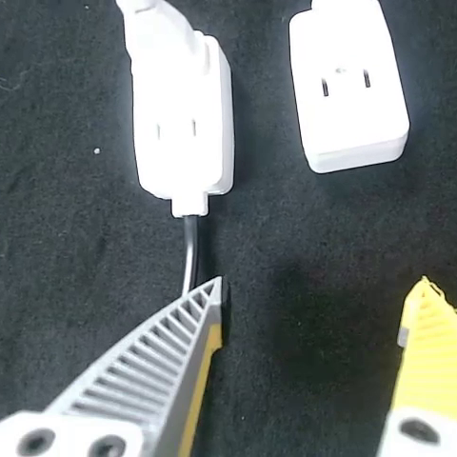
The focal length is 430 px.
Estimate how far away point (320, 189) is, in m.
0.143
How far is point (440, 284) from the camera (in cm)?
13.2
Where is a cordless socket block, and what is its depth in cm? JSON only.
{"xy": [349, 86], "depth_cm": 12.5}
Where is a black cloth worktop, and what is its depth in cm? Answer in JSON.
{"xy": [39, 218], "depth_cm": 16.1}
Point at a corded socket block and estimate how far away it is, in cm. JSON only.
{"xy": [182, 123], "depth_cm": 13.4}
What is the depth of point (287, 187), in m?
0.146
